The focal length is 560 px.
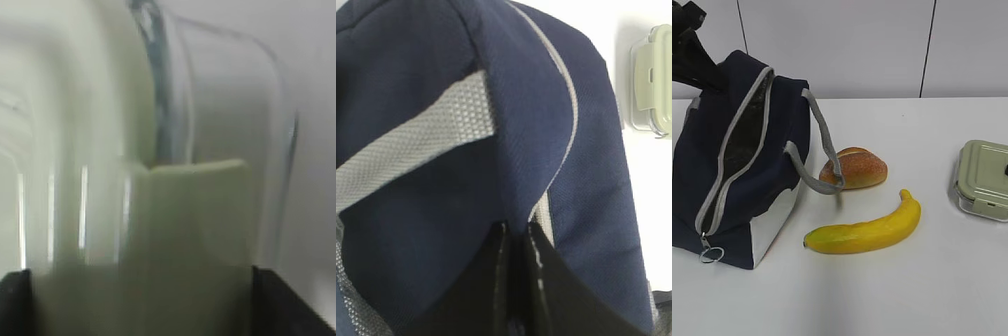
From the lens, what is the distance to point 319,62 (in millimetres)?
126

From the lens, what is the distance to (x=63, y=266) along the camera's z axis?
0.096 metres

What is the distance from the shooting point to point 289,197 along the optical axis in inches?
5.37

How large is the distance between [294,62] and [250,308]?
58 mm

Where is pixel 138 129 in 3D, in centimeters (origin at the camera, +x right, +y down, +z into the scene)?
(-0.4, -0.6, 8.6)

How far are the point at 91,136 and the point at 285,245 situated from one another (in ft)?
0.222

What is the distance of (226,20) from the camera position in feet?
0.488

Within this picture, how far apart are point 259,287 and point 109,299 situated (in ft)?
0.103

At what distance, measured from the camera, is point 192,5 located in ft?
0.523

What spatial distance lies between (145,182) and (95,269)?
0.018m

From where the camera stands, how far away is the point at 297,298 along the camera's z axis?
0.337 ft

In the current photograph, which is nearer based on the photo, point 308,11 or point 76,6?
point 76,6

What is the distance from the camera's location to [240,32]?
0.144m

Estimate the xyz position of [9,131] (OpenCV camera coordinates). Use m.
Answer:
(-0.032, -0.007, 0.115)

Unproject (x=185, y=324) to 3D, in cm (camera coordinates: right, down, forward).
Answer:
(0.3, 2.6, 9.4)

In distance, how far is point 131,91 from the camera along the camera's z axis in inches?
3.42

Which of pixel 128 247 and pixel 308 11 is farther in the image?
pixel 308 11

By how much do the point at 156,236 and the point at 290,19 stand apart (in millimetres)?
69

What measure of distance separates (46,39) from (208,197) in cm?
4.1

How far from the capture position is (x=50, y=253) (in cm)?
9.7

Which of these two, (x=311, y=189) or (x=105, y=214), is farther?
(x=311, y=189)
